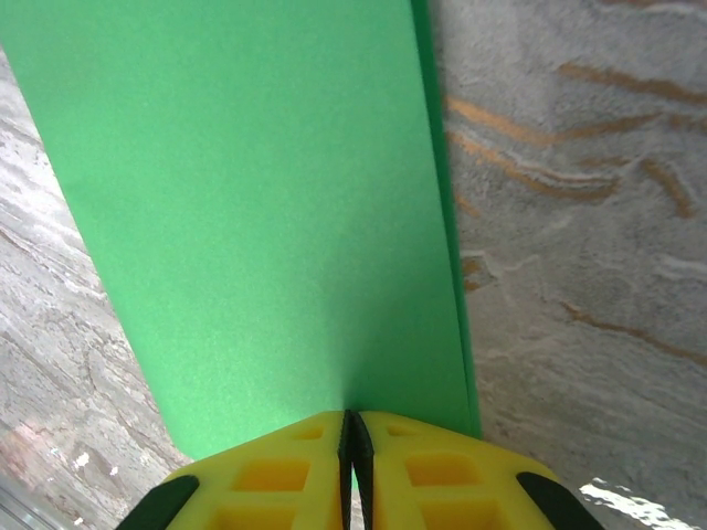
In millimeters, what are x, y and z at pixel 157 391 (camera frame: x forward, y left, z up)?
(125, 58, -37)

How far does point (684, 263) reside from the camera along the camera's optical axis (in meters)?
0.053

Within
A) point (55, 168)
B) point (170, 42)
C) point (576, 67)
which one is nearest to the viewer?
point (576, 67)

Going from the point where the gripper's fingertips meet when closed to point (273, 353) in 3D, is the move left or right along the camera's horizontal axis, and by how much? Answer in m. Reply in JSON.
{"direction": "left", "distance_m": 0.019}

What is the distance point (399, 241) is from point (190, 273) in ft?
0.171

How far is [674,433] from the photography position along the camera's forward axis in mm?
62

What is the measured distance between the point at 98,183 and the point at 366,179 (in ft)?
0.227

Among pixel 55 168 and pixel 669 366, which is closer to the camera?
pixel 669 366

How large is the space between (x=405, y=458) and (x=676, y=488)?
0.041 metres

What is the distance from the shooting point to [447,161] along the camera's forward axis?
6.1 cm

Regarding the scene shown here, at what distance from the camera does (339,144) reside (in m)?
0.067

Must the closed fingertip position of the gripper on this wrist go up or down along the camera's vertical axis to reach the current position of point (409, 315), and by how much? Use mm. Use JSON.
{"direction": "up", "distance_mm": 27}

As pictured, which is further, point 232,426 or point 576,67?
point 232,426

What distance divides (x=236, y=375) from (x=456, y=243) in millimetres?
66

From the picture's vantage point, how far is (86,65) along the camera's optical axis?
0.086 m

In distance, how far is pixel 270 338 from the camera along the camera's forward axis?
0.093 m

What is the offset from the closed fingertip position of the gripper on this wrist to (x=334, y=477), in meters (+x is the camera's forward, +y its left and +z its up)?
(-0.031, 0.004, 0.004)

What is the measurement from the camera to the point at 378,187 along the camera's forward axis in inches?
2.64

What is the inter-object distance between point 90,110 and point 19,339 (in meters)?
0.118

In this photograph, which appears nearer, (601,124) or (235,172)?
(601,124)

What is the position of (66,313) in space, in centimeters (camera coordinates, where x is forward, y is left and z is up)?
(13.5, 9.1, -1.5)

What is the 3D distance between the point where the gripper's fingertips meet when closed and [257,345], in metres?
0.029

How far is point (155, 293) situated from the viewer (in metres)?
0.106

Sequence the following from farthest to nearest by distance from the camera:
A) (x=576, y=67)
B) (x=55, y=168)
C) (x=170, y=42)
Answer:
1. (x=55, y=168)
2. (x=170, y=42)
3. (x=576, y=67)

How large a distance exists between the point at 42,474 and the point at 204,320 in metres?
0.199

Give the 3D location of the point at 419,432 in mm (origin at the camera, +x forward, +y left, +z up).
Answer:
(77, -11, -30)

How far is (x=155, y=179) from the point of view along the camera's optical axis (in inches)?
3.54
